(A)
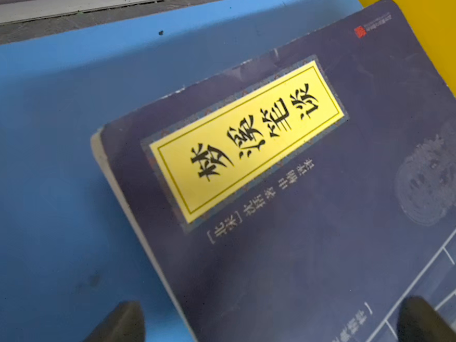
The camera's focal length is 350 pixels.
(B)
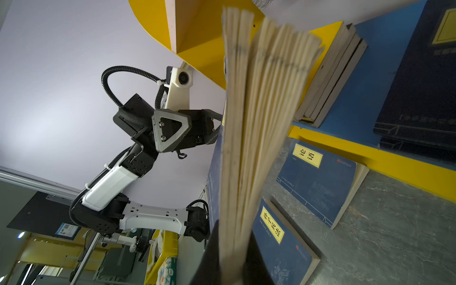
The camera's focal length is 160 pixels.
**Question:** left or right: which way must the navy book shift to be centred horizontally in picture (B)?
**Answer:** Left.

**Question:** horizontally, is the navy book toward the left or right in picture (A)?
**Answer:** Right.

